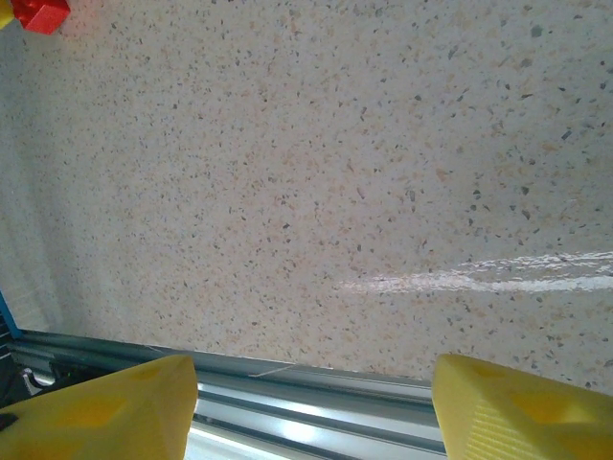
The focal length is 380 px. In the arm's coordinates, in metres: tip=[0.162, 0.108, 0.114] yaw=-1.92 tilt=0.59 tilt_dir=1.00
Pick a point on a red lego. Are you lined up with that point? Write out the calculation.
Red lego: at (41, 16)
Where the gripper would land: (435, 243)
Offset right in the picture ≈ -0.286 m
Offset up in the picture ≈ 0.126 m
Picture right, in the arm's axes = (cos(yaw), sin(yaw)) = (cos(-1.92), sin(-1.92)) = (-0.342, -0.940)
Picture up, in the arm's axes = (-sin(yaw), cos(yaw)) = (0.940, -0.342)
Move = offset right × picture right + offset up × picture up = -0.286 × (-0.342, -0.940) + 0.126 × (0.940, -0.342) = (0.216, 0.226) m
New position = tip + move = (0.162, 0.108) + (0.216, 0.226) = (0.378, 0.334) m
Distance to move = √(0.216² + 0.226²) = 0.313 m
Lined up (within 0.02 m)? 0.313 ≥ 0.02, so no
